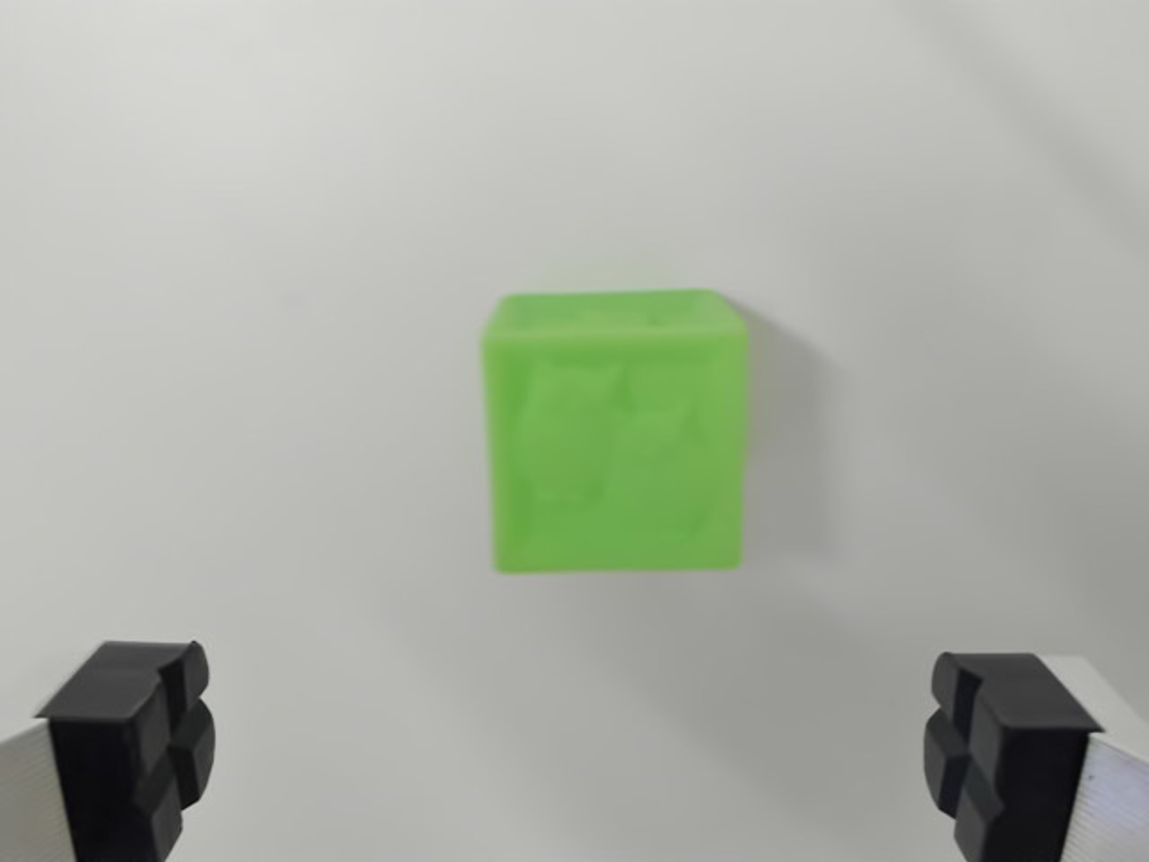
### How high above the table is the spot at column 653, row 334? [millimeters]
Its height is 51mm.

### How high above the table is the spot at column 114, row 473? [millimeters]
Its height is 0mm.

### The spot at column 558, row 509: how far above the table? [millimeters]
Its height is 53mm.

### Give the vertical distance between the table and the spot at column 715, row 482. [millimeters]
It's 53mm up.

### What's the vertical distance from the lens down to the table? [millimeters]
It's 234mm up.

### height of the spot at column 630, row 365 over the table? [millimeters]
It's 52mm up.

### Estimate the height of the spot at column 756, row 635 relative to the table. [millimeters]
It's 0mm up.

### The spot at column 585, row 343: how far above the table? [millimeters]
Its height is 52mm.

